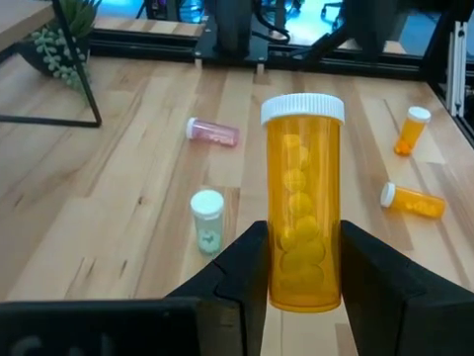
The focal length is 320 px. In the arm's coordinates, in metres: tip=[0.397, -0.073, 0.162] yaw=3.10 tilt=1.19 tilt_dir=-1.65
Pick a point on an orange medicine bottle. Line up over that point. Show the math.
Orange medicine bottle: at (303, 188)
Where the gripper would land: (300, 236)
Error right in the picture ≈ -0.003 m
Error up in the picture ≈ 0.000 m
Picture right, in the arm's axes = (cos(yaw), sin(yaw)) = (cos(3.10), sin(3.10)) = (-0.999, 0.042)
Picture up, in the arm's axes = (-sin(yaw), cos(yaw)) = (-0.042, -0.999)
Move = error right * picture right + error up * picture up = -0.003 * (-0.999, 0.042) + 0.000 * (-0.042, -0.999) = (0.003, 0.000) m
Goal = tip + move = (0.397, -0.073) + (0.003, 0.000) = (0.400, -0.073) m
Distance to move = sqrt(0.003^2 + 0.000^2) = 0.003 m
Lined up already (within 0.02 m)? 0.003 < 0.02, so yes
